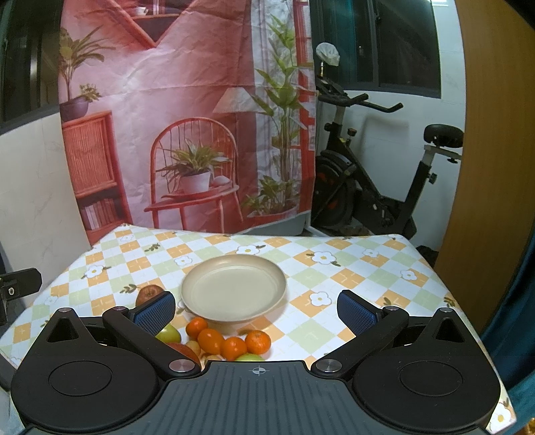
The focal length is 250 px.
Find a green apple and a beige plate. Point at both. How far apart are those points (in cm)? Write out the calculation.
Green apple: pixel (173, 334), depth ≈ 32.7 cm
Beige plate: pixel (236, 287), depth ≈ 46.9 cm
Difference across the image ≈ 9.3 cm
Depth difference = 46.9 - 32.7 = 14.2 cm
Total distance = √(difference across the image² + depth difference²) = √(9.3² + 14.2²) = 17.0 cm
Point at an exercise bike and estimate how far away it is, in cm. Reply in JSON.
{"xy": [346, 194], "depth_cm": 137.7}
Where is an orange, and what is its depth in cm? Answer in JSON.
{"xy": [234, 346], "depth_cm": 31.1}
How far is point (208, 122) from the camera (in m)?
0.989
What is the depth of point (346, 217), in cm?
144.9
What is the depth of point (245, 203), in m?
1.259
